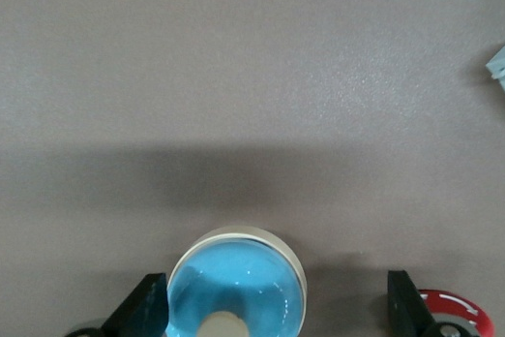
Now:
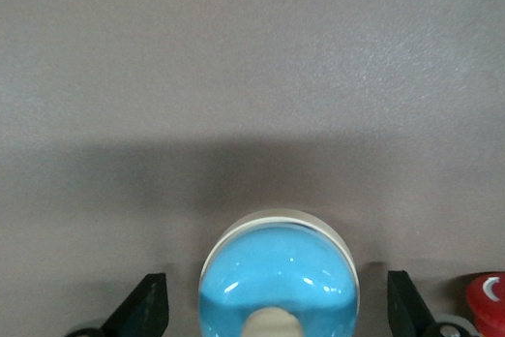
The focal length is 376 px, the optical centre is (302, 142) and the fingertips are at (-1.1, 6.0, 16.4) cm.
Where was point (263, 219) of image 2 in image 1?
[226, 234]
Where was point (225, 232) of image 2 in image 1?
[196, 242]
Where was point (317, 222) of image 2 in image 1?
[274, 239]
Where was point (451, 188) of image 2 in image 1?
[391, 215]
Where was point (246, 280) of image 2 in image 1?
[206, 287]
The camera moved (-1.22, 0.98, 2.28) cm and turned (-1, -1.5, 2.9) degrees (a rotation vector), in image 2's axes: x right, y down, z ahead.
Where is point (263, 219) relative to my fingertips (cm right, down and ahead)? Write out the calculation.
Same point in image 1: (226, 234)
Lens distortion: small
Corrected for the turn = (226, 234) rotated by (1, 1.5, -2.9) degrees = (241, 230)
Shift in x = 241 − 263 = -22 px
Pixels from centre = 241 − 302 = -61 px
Depth = (focal length × move right − pixels from centre × move ahead) / shift = (376 × (-1.22) − (-61) × 2.28) / (-22) = (-458.72 − (-139.08)) / (-22) = -319.64 / (-22) = 14.5 cm
Right of the camera = (x − centre x) × depth / focal length = (263 − 302) × 14.5 / 376 = -1.5 cm
Down from the camera = (y − centre y) × depth / focal length = (219 − 142) × 14.5 / 376 = 3.0 cm
From the fingertips = (right, down, depth) − fingertips = (-1.5, 3.0, 14.5) − (-1.1, 6.0, 16.4) = (-0.4, -3.0, -1.9) cm
Would the fingertips close on that exact spot? no
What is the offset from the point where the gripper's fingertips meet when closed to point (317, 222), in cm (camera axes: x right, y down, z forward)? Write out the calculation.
Same point in image 1: (274, 239)
Lens distortion: small
Corrected for the turn = (274, 239) rotated by (1, 1.5, -2.9) degrees = (289, 233)
Shift in x = 289 − 317 = -28 px
Pixels from centre = 289 − 302 = -13 px
Depth = (focal length × move right − pixels from centre × move ahead) / shift = (376 × (-1.22) − (-13) × 2.28) / (-28) = (-458.72 − (-29.64)) / (-28) = -429.08 / (-28) = 15.3 cm
Right of the camera = (x − centre x) × depth / focal length = (317 − 302) × 15.3 / 376 = 0.6 cm
Down from the camera = (y − centre y) × depth / focal length = (222 − 142) × 15.3 / 376 = 3.3 cm
From the fingertips = (right, down, depth) − fingertips = (0.6, 3.3, 15.3) − (-1.1, 6.0, 16.4) = (1.7, -2.7, -1.1) cm
Would the fingertips close on that exact spot? no
